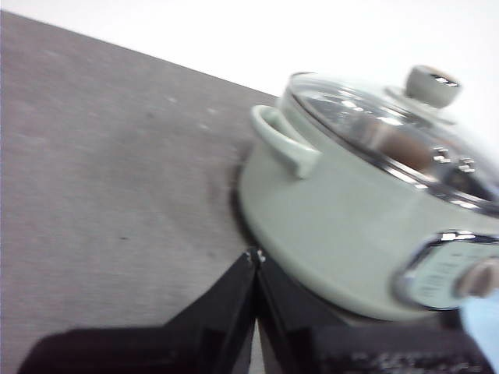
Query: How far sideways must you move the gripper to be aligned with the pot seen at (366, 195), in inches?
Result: Estimate: 3.0 in to the right.
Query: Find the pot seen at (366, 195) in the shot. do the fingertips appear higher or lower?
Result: The fingertips are lower in the shot.
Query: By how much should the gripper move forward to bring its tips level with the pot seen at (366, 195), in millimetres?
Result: The pot seen at (366, 195) is 112 mm ahead.
